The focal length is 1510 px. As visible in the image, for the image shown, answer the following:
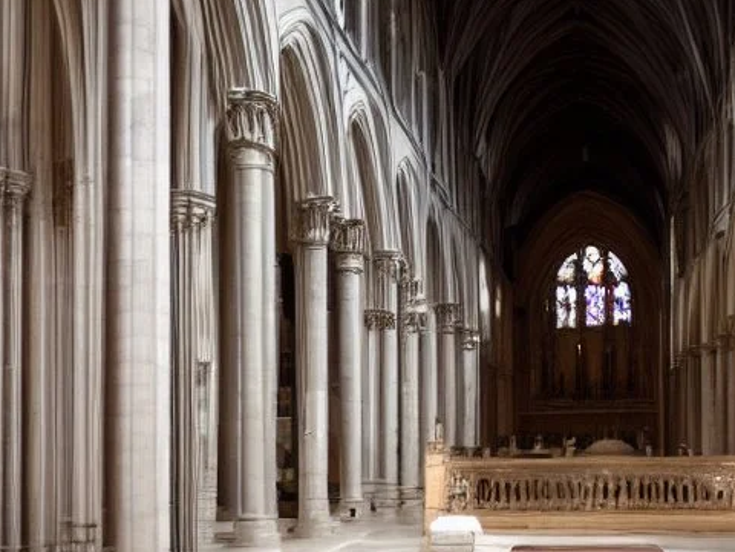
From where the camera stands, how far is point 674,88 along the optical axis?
159 feet

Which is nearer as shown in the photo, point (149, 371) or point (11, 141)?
point (149, 371)

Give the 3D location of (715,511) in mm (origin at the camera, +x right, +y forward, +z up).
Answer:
(4112, 17715, -2774)

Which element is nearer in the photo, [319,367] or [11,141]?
[11,141]

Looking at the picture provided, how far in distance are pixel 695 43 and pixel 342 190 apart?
805 inches

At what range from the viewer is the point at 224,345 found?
84.3ft

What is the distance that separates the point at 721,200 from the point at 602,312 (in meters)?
27.7

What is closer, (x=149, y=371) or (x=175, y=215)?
(x=149, y=371)

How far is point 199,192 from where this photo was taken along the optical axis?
1588 cm

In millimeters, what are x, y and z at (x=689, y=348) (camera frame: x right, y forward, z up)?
(10543, 49148, -2379)

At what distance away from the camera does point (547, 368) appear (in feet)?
220

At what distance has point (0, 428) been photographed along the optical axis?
1454 cm

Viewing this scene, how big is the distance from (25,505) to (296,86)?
9630 millimetres

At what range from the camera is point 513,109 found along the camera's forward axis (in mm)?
54175

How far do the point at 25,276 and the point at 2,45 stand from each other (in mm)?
2297

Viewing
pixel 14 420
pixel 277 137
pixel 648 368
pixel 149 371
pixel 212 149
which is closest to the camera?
pixel 149 371

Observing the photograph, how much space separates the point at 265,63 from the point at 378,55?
10290mm

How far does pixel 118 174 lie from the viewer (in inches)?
488

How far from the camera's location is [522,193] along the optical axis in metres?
65.2

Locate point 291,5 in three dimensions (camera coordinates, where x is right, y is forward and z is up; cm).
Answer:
(-105, 2102, 376)

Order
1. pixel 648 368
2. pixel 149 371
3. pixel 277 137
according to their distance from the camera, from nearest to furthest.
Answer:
1. pixel 149 371
2. pixel 277 137
3. pixel 648 368

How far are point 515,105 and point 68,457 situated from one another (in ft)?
132

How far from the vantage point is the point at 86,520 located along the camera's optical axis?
49.0 feet
